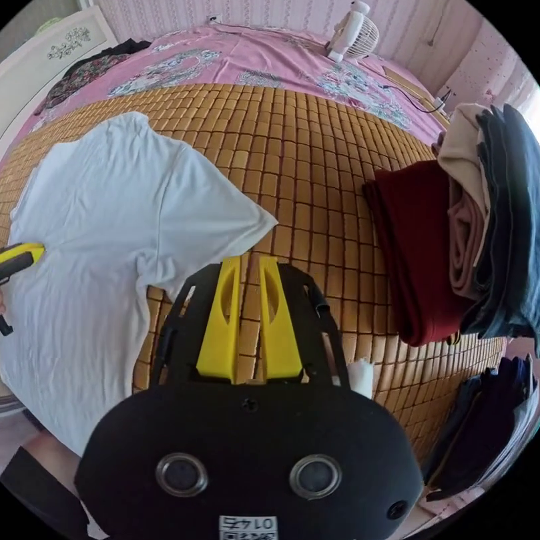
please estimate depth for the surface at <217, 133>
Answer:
26.5 centimetres or so.
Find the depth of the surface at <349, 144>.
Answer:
Looks like 29.7 centimetres.
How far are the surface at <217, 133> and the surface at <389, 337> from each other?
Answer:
The distance is about 42.4 centimetres.
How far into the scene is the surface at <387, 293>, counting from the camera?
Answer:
I'd estimate 24.5 centimetres.
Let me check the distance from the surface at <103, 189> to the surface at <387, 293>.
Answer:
About 48.4 centimetres, straight-line.
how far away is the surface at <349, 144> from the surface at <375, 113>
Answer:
approx 21.9 centimetres
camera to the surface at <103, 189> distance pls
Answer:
Close to 22.1 centimetres.
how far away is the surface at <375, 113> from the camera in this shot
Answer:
About 34.7 centimetres from the camera.
